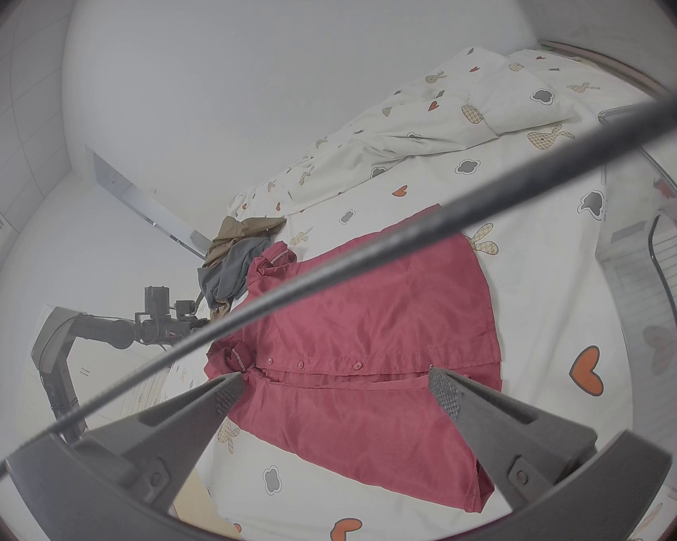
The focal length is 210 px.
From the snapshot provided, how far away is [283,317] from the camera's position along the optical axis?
0.403m

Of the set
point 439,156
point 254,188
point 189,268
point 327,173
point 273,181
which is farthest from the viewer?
point 189,268

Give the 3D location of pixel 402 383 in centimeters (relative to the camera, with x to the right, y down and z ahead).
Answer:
(6.7, 11.7, 19.6)

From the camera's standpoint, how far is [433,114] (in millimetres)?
362

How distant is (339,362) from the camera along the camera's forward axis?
0.881 ft

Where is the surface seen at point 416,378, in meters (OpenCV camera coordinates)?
(0.080, 0.110, 0.191)

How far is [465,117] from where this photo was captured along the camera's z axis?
30.0 centimetres

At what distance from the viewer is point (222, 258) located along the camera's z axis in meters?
0.677

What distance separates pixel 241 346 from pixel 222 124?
1269 millimetres

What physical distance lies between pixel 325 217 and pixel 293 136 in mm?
724

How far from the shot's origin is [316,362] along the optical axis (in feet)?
0.966

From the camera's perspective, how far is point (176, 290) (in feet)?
9.264

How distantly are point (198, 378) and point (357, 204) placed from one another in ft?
2.410

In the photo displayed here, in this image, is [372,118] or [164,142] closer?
[372,118]

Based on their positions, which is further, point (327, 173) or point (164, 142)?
point (164, 142)

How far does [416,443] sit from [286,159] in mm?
1318

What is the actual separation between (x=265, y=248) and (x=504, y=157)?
0.691m

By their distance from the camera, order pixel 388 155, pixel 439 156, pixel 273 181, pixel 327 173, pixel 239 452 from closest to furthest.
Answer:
pixel 239 452 < pixel 439 156 < pixel 388 155 < pixel 327 173 < pixel 273 181

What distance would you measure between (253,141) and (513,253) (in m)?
1.321

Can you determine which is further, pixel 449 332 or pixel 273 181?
pixel 273 181

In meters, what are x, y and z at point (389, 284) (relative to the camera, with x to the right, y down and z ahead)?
(0.070, 0.019, 0.284)

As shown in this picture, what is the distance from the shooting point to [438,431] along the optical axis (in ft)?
0.449

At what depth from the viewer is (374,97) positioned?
0.740m
